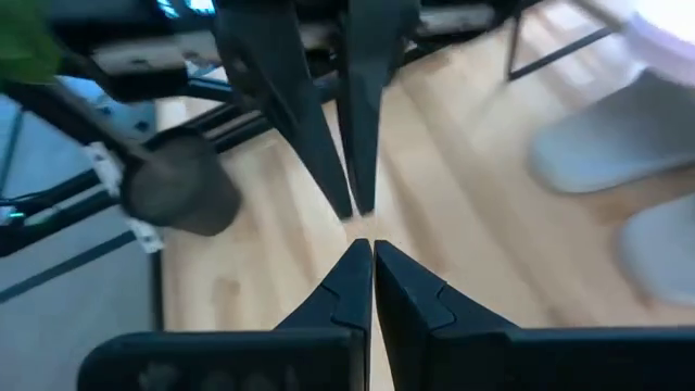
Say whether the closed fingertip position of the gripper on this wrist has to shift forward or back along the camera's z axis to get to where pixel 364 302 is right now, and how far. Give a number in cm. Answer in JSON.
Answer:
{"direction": "back", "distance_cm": 4.2}

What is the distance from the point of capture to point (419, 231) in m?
0.375

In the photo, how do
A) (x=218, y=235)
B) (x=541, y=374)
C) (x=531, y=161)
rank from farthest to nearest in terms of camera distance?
(x=218, y=235), (x=531, y=161), (x=541, y=374)

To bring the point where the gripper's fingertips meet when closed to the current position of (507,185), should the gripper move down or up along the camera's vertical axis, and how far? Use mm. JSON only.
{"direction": "up", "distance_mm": 30}

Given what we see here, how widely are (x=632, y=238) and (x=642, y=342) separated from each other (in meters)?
0.335

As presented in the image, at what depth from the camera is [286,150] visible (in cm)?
47.7

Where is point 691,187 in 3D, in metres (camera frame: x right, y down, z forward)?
(0.316, -0.008, 0.320)

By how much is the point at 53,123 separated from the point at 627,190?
0.597 meters

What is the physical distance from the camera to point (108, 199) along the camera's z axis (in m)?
0.515

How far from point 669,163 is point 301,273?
36.6cm

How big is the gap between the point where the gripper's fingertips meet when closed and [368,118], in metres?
0.050

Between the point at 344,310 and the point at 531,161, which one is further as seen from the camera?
the point at 531,161

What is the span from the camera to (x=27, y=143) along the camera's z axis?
7.174 feet

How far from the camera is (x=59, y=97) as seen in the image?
1.164 feet

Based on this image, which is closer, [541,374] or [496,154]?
[541,374]

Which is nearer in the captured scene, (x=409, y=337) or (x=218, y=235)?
(x=409, y=337)

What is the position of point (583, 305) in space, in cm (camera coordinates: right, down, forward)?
(20.5, 9.5, 30.2)

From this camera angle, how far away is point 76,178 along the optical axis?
0.538m

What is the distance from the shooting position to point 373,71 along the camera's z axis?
127 millimetres

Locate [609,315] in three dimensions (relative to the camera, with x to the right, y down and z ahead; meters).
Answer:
(0.222, 0.101, 0.294)

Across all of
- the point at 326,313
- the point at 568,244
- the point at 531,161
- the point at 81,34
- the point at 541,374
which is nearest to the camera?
the point at 541,374

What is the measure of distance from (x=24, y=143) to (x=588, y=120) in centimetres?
293.4

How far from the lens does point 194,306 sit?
0.403 m

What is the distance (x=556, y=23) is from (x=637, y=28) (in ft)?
0.937

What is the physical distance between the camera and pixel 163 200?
1.208ft

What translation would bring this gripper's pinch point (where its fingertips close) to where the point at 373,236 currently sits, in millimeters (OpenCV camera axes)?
(18, 26, 278)
